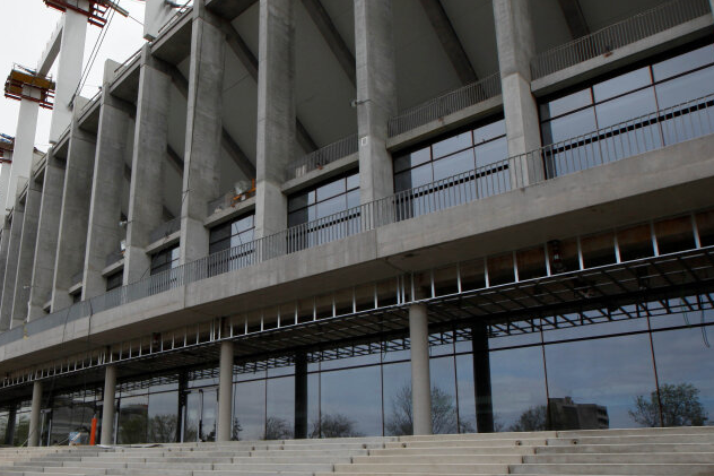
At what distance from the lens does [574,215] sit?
13942 millimetres

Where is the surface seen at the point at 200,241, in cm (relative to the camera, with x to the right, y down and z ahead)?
(-671, 14, 2501)

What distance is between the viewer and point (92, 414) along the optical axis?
2850cm

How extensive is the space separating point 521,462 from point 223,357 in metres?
13.5

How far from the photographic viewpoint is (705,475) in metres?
6.86

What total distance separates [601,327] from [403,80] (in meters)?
14.6

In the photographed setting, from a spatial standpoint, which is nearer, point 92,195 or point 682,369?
point 682,369

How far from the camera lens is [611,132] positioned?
59.9 feet

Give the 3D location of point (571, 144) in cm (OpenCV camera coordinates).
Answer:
(578, -254, 1892)

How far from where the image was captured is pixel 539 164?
17.4 metres

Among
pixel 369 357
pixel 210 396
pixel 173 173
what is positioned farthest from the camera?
pixel 173 173

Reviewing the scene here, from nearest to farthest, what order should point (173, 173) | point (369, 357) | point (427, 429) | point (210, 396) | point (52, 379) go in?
point (427, 429)
point (369, 357)
point (210, 396)
point (52, 379)
point (173, 173)

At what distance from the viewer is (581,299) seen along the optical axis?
55.3 ft

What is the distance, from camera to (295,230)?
2208 cm

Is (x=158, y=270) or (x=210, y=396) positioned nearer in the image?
(x=210, y=396)

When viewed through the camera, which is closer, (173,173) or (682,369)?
(682,369)

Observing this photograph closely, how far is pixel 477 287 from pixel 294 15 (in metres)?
16.4

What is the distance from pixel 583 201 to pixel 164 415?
1845 cm

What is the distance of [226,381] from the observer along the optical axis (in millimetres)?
19682

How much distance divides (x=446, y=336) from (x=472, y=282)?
9.00ft

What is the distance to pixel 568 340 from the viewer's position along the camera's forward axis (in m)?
16.8

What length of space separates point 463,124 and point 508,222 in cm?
754

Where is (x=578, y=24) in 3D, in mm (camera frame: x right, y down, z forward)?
(7642, -7561, 24723)
